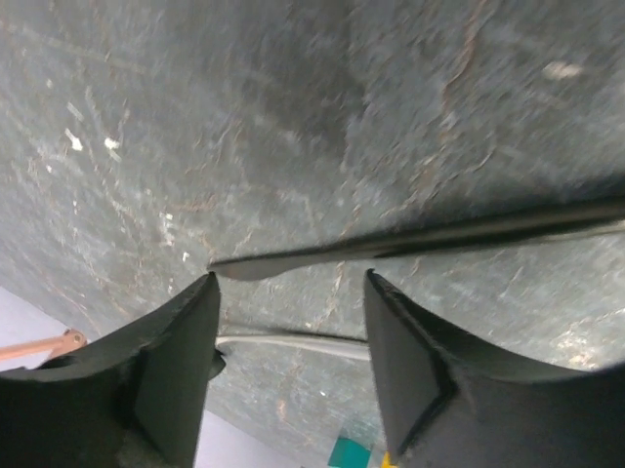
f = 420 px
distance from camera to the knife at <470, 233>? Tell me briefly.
Depth: 12.1 cm.
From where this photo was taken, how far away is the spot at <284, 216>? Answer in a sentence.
The camera is 15.8 cm from the spot at <284, 216>.
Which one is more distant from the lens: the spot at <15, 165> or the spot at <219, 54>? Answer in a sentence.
I'd go with the spot at <15, 165>.
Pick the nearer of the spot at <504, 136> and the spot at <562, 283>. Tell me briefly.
Should be the spot at <504, 136>.
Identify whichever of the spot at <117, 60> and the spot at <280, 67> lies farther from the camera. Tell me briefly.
Farther: the spot at <117, 60>
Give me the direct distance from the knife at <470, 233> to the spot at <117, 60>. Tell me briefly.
Roughly 12.1 cm.
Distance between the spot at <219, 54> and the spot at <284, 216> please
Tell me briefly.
approx 6.3 cm
